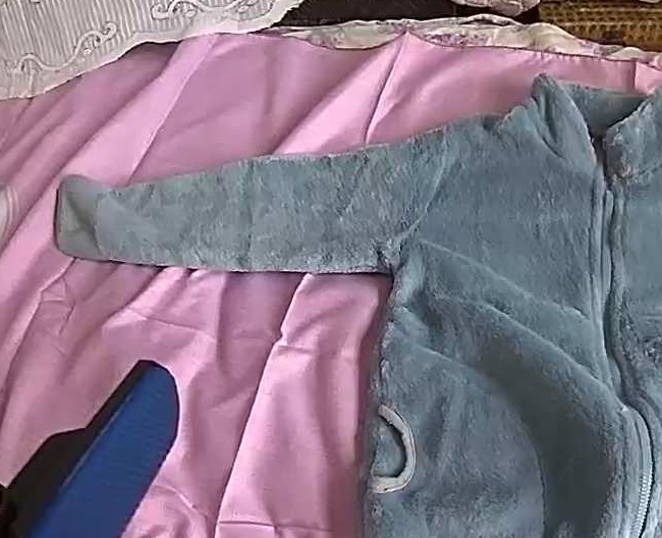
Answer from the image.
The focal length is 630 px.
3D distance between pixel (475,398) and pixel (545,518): 4 inches
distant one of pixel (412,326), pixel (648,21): pixel (648,21)
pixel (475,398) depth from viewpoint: 15 inches
